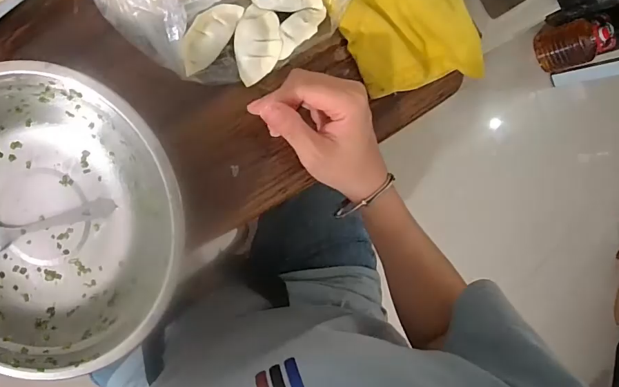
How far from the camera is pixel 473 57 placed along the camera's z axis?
15.48 inches

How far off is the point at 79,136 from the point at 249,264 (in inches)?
10.85

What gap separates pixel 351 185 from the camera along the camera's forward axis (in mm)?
346

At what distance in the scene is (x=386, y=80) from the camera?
0.38 meters

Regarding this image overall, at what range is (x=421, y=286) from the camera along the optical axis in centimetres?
38.0

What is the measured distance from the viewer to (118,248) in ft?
1.07

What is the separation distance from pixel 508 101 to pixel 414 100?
1.21 meters

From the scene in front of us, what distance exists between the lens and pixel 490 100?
1.36 metres

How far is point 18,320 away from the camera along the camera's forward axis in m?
0.28

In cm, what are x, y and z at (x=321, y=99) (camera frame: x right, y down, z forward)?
(1.0, -6.8, 30.9)

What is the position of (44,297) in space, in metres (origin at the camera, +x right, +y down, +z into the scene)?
(-0.217, 0.098, 0.304)

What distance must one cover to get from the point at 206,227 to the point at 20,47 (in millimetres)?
239

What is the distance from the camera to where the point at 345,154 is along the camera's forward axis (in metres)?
0.33

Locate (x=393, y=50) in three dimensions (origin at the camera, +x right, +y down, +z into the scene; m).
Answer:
(0.085, -0.130, 0.381)

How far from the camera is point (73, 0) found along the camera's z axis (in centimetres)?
29.7
